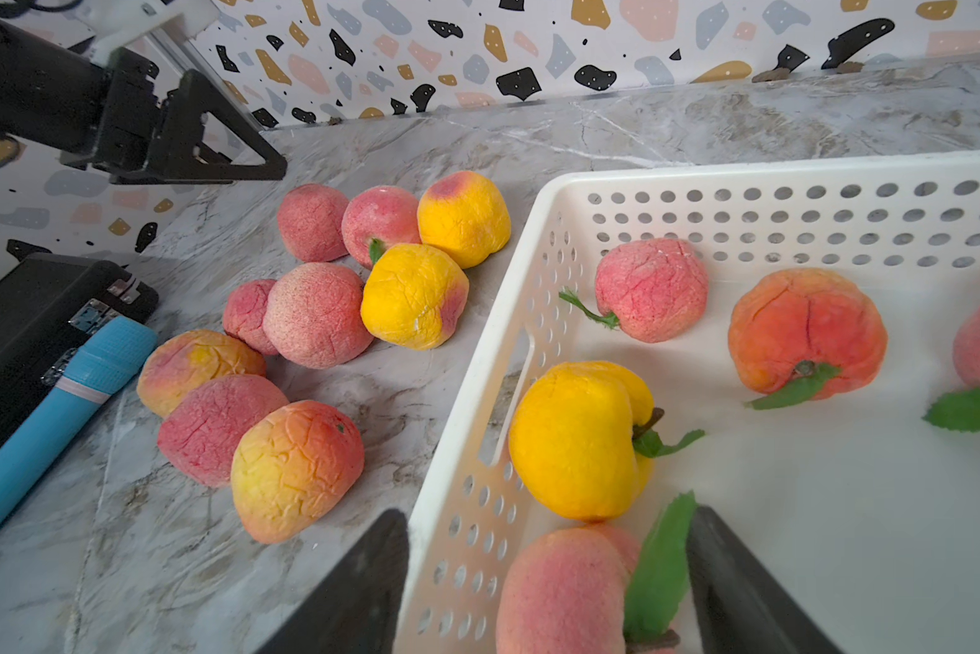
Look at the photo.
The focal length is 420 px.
forward reach from the fingertips to the leafy peach located at x=566, y=599: 2.3 cm
gripper aim correction toward the leafy peach located at x=566, y=599: right: 0.6 cm, then down: 6.7 cm
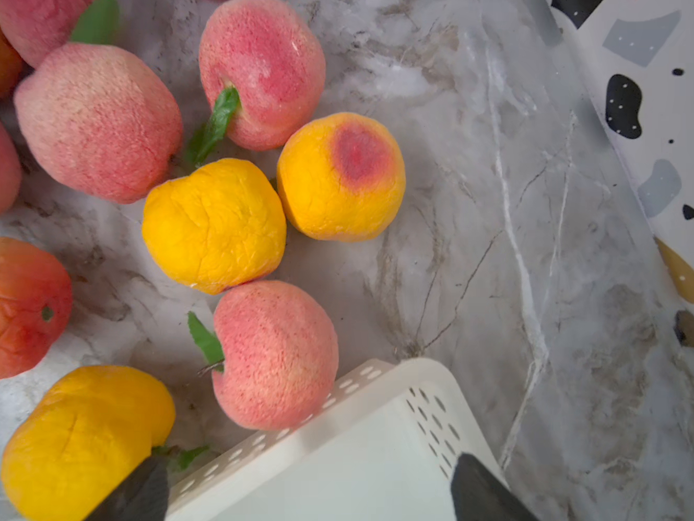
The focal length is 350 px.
forward reach from the fingertips to the pink peach: 6.7 cm
